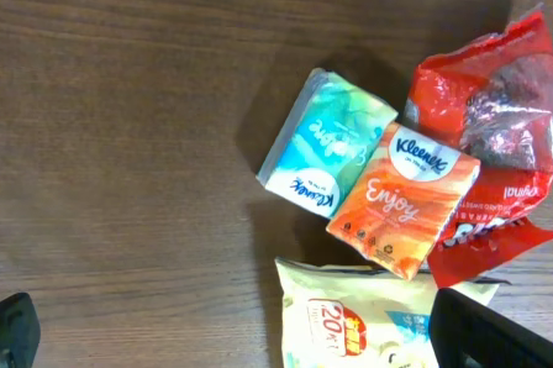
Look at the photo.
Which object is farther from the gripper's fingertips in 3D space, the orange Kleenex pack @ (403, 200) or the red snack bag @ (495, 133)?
the red snack bag

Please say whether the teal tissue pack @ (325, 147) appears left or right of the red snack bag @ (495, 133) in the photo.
left

